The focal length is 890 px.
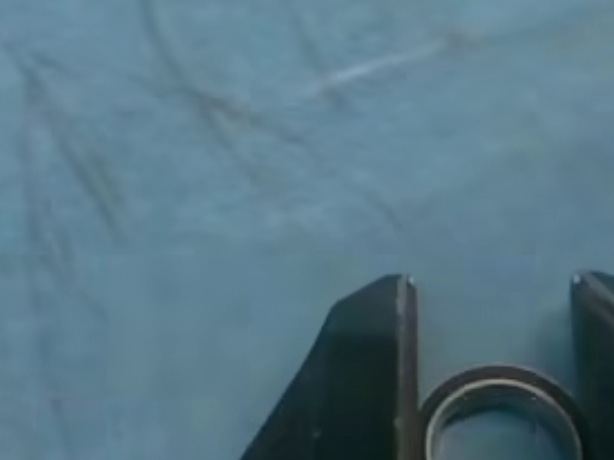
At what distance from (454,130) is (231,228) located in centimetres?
3.7

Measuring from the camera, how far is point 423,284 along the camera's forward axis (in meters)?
0.113

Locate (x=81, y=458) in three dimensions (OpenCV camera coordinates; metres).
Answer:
(-0.025, 0.026, 0.103)

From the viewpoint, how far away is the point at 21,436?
0.344 ft

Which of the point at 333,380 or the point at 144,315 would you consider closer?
the point at 333,380

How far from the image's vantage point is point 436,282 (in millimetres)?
113

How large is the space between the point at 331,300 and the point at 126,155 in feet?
0.131

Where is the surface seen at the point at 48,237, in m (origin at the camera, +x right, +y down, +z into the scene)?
(-0.035, 0.001, 0.123)

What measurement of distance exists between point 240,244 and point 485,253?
33 millimetres

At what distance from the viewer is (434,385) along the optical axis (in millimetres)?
102

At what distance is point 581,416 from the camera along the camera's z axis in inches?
3.70

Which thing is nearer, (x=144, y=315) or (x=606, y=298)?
(x=606, y=298)

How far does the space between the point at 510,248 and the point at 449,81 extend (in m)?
0.034

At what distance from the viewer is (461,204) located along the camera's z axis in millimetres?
122

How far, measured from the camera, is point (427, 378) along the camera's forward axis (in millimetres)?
103

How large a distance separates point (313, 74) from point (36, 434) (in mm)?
68

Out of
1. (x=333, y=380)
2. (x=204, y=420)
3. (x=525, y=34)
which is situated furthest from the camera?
(x=525, y=34)

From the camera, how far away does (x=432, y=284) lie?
0.113 meters

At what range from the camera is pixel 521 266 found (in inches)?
4.52

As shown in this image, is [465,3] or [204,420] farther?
[465,3]

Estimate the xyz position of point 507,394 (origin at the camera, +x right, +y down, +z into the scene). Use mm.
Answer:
(23, 19, 97)

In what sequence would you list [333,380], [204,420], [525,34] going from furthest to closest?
1. [525,34]
2. [204,420]
3. [333,380]
